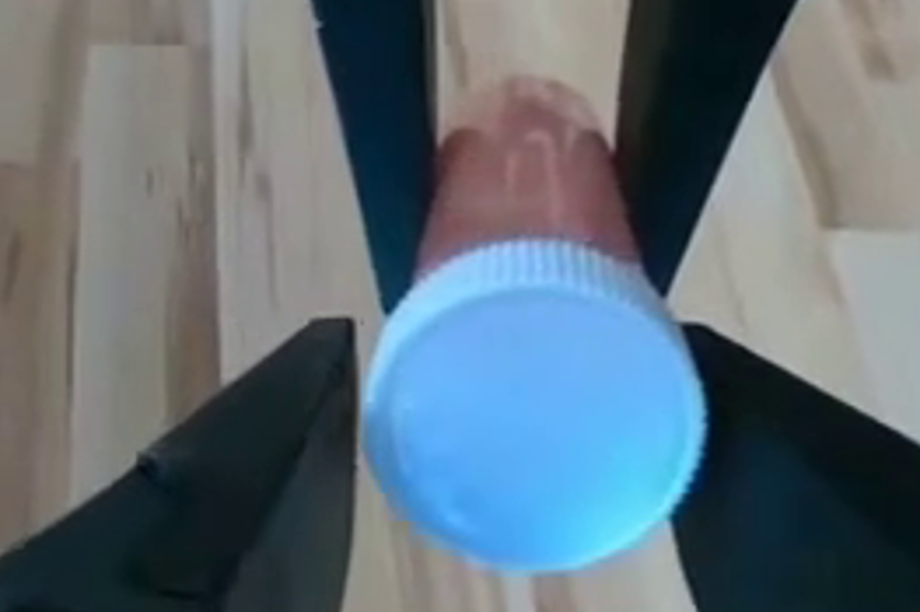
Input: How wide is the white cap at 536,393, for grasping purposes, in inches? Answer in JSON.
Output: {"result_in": 1.0}
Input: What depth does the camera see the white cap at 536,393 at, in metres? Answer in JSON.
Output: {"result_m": 0.087}
